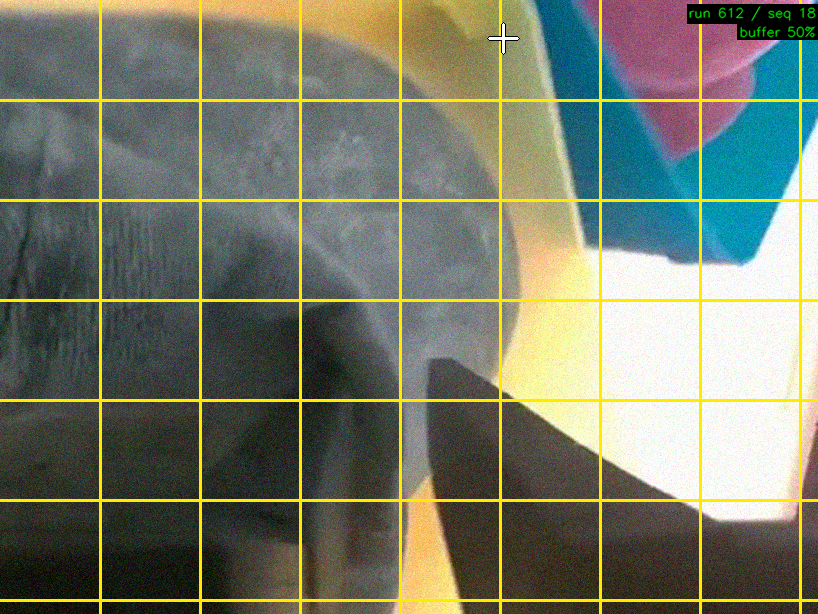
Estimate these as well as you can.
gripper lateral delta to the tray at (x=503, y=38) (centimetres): right 3.0
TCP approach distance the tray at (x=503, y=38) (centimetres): 7.2
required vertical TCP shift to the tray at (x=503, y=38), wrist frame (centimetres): up 5.1
